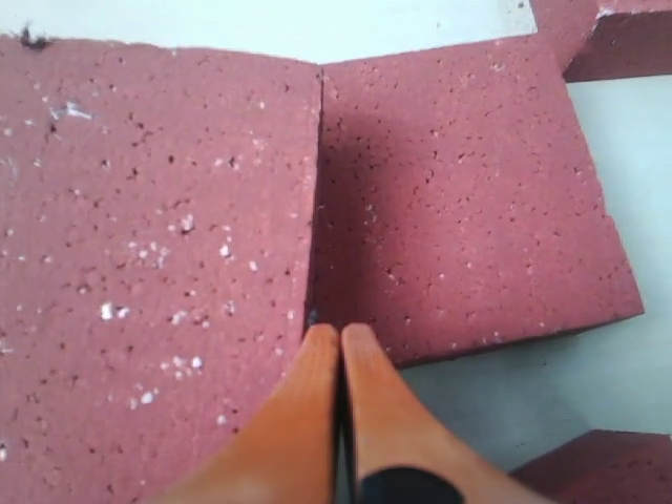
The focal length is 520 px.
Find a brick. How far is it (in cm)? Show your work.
Position in the image: (465, 238)
Edges: (422, 52), (486, 348)
Span in the image = sqrt((486 - 422)^2 + (348 - 52)^2) = 303 px
Actual span: about 11.8 cm
Depth = focal length * actual span / span in the image = 520 * 11.8 / 303 = 20.3 cm
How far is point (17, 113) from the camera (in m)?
0.14
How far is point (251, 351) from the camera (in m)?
0.12
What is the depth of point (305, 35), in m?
0.27
